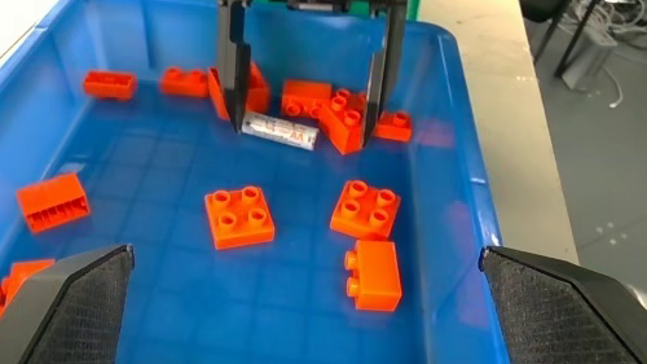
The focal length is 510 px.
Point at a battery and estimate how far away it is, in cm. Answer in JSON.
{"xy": [281, 132], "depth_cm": 29.4}
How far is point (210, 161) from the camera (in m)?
0.292
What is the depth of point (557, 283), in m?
0.078
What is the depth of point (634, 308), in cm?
6.9
